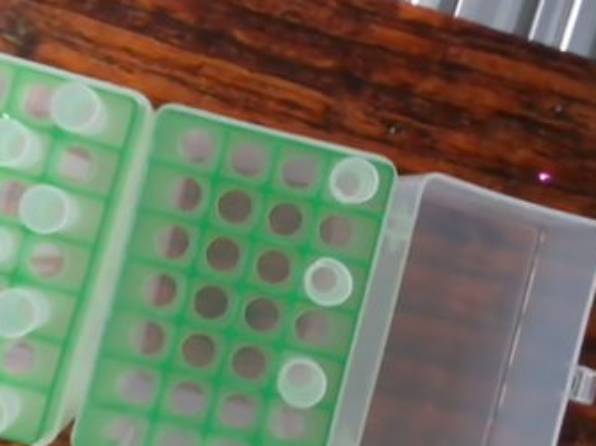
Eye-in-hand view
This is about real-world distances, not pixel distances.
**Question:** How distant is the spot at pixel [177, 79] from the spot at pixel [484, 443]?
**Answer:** 9 inches

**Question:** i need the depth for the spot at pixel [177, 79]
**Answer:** 16 inches

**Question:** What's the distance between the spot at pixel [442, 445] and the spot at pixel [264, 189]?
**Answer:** 8 inches

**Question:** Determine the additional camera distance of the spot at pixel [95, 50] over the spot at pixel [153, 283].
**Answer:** 5 inches

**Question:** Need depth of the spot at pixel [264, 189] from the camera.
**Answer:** 11 inches

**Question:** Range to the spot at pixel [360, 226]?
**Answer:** 11 inches

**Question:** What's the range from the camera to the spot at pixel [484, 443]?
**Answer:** 15 inches

